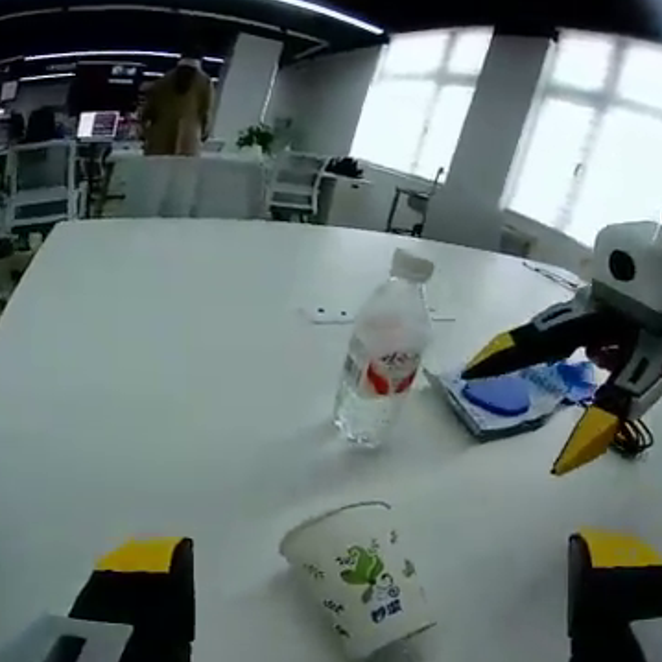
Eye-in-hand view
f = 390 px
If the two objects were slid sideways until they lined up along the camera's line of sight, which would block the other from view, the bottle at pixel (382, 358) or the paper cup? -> the paper cup
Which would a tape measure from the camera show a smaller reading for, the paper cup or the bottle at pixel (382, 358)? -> the paper cup
